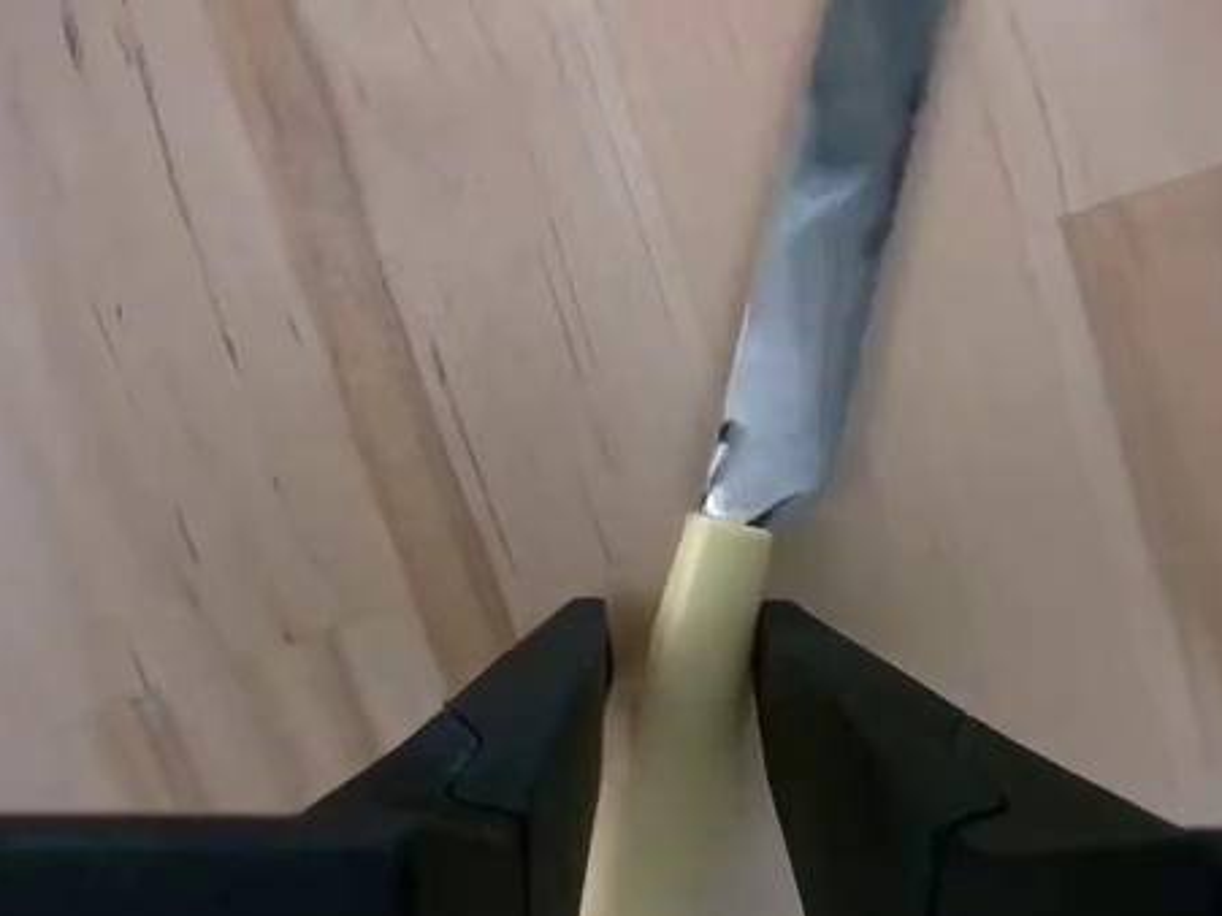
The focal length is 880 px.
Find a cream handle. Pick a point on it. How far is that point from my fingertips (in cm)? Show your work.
Where the fingertips would meet: at (686, 650), depth ≈ 11.0 cm
Cream handle: at (662, 841), depth ≈ 9.8 cm
Forward = object depth - fingertip depth = 9.8 - 11.0 = -1.2 cm
Right of the fingertips ≈ -0.4 cm
Down from the fingertips ≈ 2.0 cm
Total distance = sqrt(forward^2 + right^2 + down^2) = sqrt((-1.2)^2 + (-0.4)^2 + 2.0^2) = 2.4 cm
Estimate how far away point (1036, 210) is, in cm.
9.2
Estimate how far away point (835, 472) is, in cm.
9.4
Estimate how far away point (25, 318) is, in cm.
8.3
